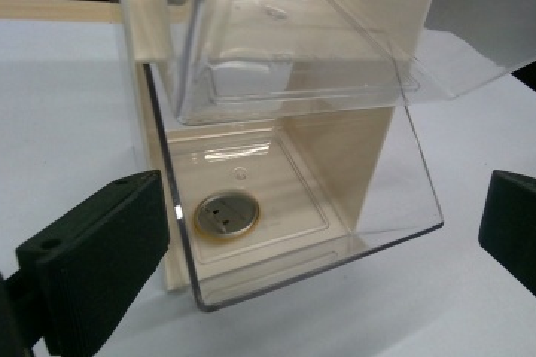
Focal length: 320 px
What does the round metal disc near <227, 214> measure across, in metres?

about 0.043 metres

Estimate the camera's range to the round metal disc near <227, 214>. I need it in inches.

about 8.9 inches

